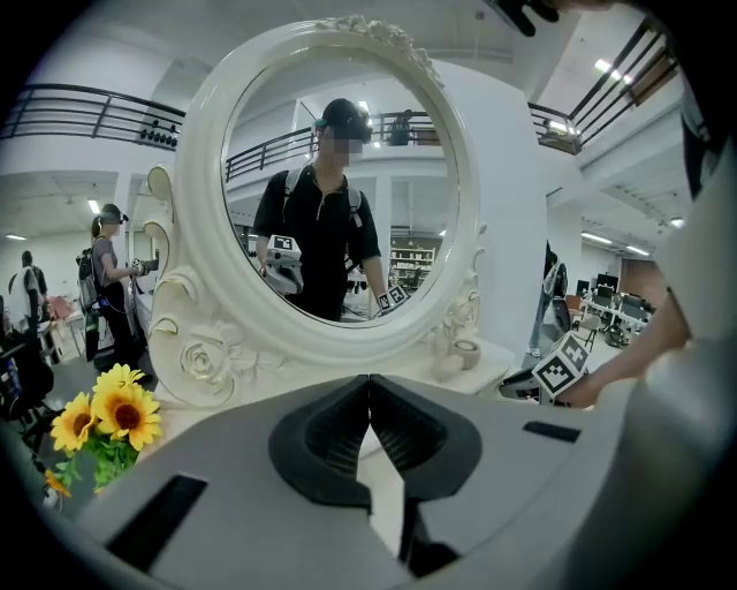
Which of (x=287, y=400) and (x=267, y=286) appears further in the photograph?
(x=267, y=286)

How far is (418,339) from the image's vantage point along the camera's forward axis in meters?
0.323

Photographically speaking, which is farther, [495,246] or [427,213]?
[427,213]

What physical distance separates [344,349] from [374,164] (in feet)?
10.048

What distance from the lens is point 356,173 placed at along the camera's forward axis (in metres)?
2.505

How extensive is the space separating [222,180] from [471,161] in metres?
0.470

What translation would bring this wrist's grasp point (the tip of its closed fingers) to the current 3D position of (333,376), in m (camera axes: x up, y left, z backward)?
(-0.080, 0.064, -0.149)

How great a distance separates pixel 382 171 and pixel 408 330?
9.632 ft

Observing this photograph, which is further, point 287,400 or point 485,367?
point 485,367

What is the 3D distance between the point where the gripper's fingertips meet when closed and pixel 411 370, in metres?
0.240

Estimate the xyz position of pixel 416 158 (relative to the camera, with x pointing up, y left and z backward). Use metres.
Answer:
(2.117, -0.748, -2.281)

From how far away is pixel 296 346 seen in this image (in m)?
0.209

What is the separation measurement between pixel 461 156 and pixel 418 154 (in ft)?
8.961

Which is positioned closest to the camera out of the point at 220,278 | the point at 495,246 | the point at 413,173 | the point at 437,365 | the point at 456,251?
the point at 220,278

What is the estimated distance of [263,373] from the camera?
20.6 centimetres

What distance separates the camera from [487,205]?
0.547 meters

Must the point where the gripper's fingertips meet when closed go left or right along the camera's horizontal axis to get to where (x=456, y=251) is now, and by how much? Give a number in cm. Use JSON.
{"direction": "right", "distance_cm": 18.9}

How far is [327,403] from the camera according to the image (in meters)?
0.071

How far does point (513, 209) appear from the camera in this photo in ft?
1.744

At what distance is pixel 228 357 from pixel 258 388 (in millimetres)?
64

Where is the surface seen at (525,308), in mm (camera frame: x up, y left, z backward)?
(-66, -670, -592)

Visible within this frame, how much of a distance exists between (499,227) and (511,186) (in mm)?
195

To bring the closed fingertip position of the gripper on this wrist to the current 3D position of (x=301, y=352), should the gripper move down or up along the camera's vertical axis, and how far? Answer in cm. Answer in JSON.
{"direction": "down", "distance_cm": 2.5}

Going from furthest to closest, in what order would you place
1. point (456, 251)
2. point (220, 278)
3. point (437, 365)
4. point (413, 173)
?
1. point (413, 173)
2. point (456, 251)
3. point (437, 365)
4. point (220, 278)

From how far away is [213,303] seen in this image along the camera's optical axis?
15.7 cm

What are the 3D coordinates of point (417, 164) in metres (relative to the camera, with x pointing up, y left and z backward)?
(2.021, -0.764, -2.308)

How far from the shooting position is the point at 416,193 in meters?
2.574
